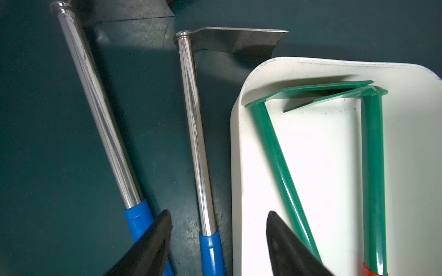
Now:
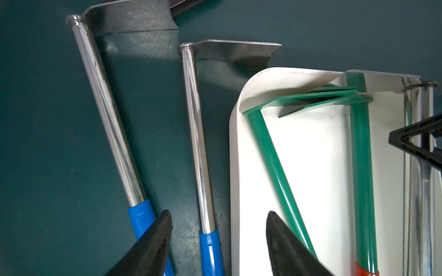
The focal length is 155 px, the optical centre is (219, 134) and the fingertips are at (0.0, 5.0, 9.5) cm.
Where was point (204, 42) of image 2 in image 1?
[202, 30]
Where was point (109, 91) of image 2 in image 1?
[100, 86]
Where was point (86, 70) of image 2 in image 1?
[75, 63]
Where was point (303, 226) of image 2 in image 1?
[307, 226]
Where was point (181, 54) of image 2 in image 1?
[177, 44]
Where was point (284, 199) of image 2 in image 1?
[288, 199]
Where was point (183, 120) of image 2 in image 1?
[181, 115]
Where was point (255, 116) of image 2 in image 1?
[259, 109]
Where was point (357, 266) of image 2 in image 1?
[364, 267]
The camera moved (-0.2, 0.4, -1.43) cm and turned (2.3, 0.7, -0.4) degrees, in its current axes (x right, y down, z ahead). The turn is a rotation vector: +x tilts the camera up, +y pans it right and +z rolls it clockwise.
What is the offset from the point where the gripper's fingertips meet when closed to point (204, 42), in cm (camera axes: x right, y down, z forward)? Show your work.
Same point in image 1: (202, 30)
Lens distortion: small
Without the rotation = (202, 30) rotated by (-2.3, -0.7, 0.4) degrees = (201, 39)
Parallax in x = 201 − 204 = -3 px, too small to triangulate
Depth ≈ 20.6 cm
Right of the camera ≈ -2.0 cm
Down from the camera ≈ -11.5 cm
From the fingertips = (right, down, depth) − fingertips = (-2.0, -11.5, 20.6) − (0.0, 5.0, 9.5) = (-2.0, -16.5, 11.1) cm
Between the fingers? no
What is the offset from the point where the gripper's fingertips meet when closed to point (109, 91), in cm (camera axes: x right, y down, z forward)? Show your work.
Same point in image 1: (100, 86)
Lens distortion: small
Without the rotation = (100, 86) rotated by (-2.3, -0.7, 0.4) degrees = (99, 91)
Parallax in x = 99 − 109 = -10 px
Pixels from centre = 99 − 219 = -120 px
Depth = (focal length × move right − pixels from centre × move ahead) ÷ parallax = (155 × (-0.2) − (-120) × (-1.43)) ÷ (-10) = (-31 − 171.6) ÷ (-10) = -202.6 ÷ (-10) = 20.3 cm
Right of the camera ≈ -14.4 cm
Down from the camera ≈ -5.3 cm
From the fingertips = (right, down, depth) − fingertips = (-14.4, -5.3, 20.3) − (0.0, 5.0, 9.5) = (-14.4, -10.3, 10.8) cm
Between the fingers? no
